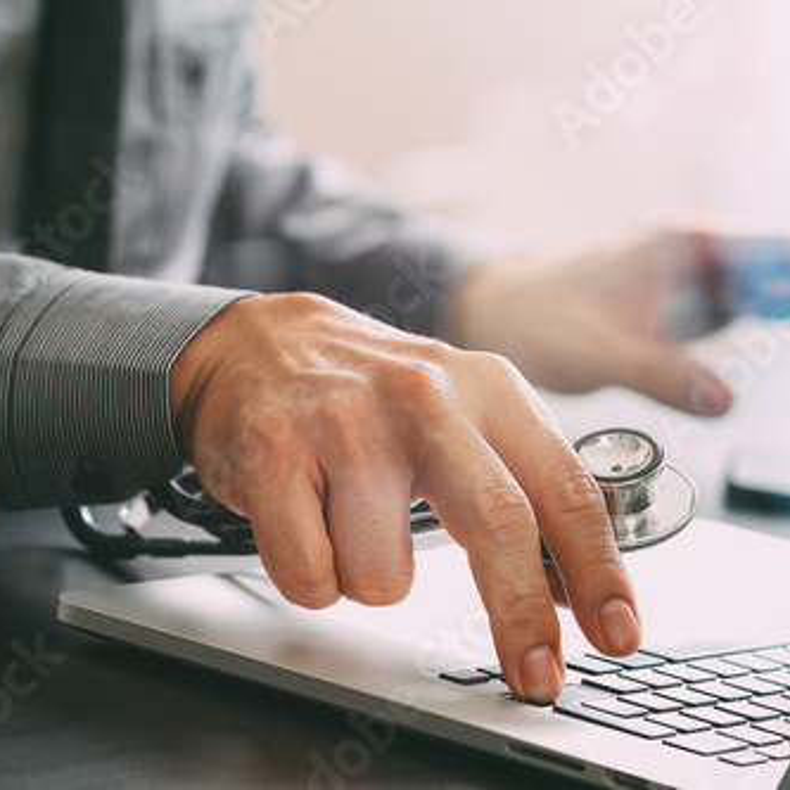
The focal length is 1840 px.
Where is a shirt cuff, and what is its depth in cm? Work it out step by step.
Location: (88, 387)
Opposite edges: (10, 508), (160, 283)
Apparent span = sqrt((160 - 10)^2 + (508 - 283)^2) = 270 px
Real span: about 10.5 cm
Depth = focal length * real span / apparent span = 1840 * 10.5 / 270 = 71.6 cm
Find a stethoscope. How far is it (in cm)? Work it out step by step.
Location: (603, 451)
Opposite edges: (72, 532), (693, 485)
Apparent span = sqrt((693 - 72)^2 + (532 - 485)^2) = 623 px
Real span: about 22.6 cm
Depth = focal length * real span / apparent span = 1840 * 22.6 / 623 = 66.7 cm
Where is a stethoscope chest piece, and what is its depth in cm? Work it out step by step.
Location: (639, 487)
Opposite edges: (599, 432), (672, 534)
Apparent span = sqrt((672 - 599)^2 + (534 - 432)^2) = 125 px
Real span: about 4.5 cm
Depth = focal length * real span / apparent span = 1840 * 4.5 / 125 = 66.2 cm
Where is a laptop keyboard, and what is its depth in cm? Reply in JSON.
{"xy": [698, 696], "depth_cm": 59.2}
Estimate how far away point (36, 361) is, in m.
0.71
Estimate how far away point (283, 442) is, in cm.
63.5
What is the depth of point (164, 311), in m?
0.72
